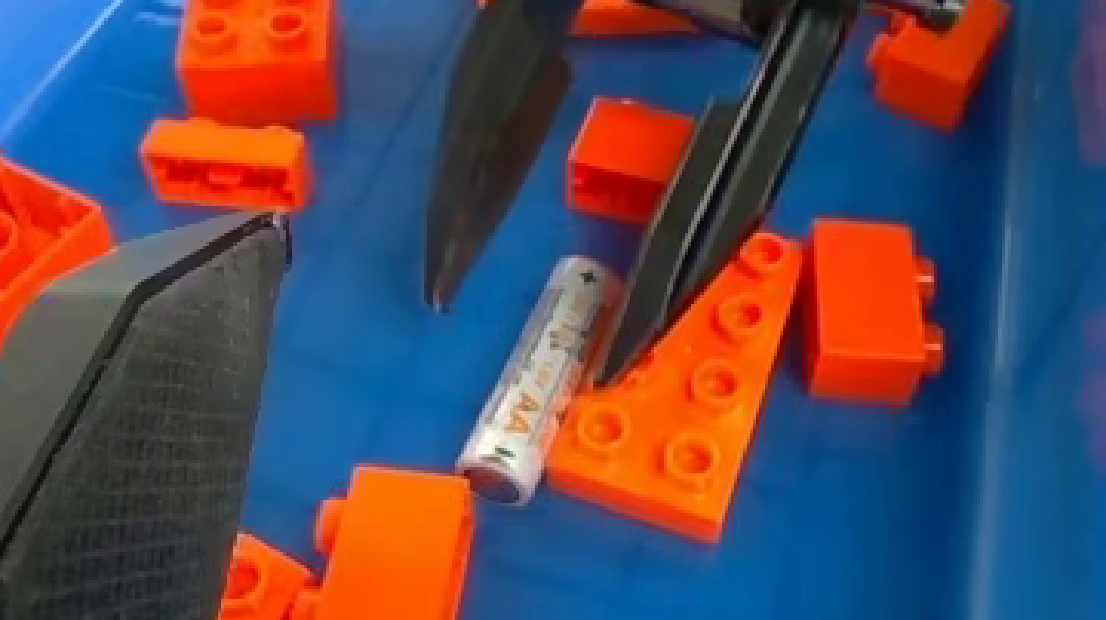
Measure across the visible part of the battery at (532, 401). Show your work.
Actual size ≈ 4.8 cm
Opposite edges: (486, 498), (598, 263)
Apparent size = √((598 − 486)² + (498 − 263)²) = 260 px
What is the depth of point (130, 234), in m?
0.241
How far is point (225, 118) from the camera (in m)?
0.262
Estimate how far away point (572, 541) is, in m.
0.202
